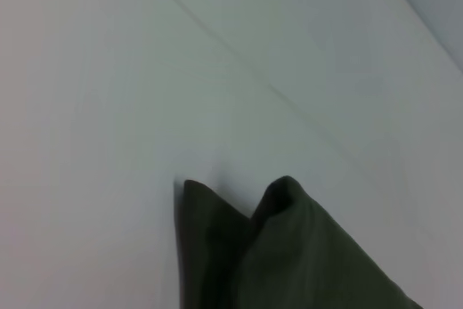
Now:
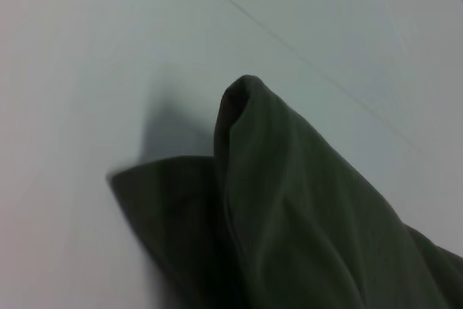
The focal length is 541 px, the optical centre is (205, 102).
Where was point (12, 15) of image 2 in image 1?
[111, 103]
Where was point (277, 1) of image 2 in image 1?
[305, 83]
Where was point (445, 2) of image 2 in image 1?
[451, 80]
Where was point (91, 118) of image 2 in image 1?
[164, 191]
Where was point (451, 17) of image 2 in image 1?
[456, 95]
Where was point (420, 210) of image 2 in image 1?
[419, 284]
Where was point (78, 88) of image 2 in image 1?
[156, 165]
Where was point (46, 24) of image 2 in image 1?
[135, 110]
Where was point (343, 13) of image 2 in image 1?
[360, 94]
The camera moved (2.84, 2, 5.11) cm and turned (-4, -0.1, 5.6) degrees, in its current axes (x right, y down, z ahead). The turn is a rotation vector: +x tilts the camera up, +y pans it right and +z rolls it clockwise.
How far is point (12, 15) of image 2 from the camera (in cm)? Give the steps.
Match in image 1: (111, 103)
Lens distortion: small
Without the rotation = (111, 103) rotated by (4, 0.1, -5.6) degrees = (111, 74)
Disparity in x = 111 - 12 = 99 px
Pixels from centre = 111 - 205 = -94 px
Depth = (focal length * move right - pixels from centre * move ahead) / disparity = (541 * 2.84 - (-94) * 5.11) / 99 = (1536.44 - (-480.34)) / 99 = 2016.78 / 99 = 20.4 cm
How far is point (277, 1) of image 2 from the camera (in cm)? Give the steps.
Match in image 1: (305, 83)
Lens distortion: small
Without the rotation = (305, 83) rotated by (4, 0.1, -5.6) degrees = (302, 35)
Disparity in y = 35 - 1 = 34 px
Pixels from centre = 35 - 102 = -67 px
Depth = (focal length * move down - pixels from centre * move ahead) / disparity = (541 * 2 - (-67) * 5.11) / 34 = (1082 - (-342.37)) / 34 = 1424.37 / 34 = 41.9 cm
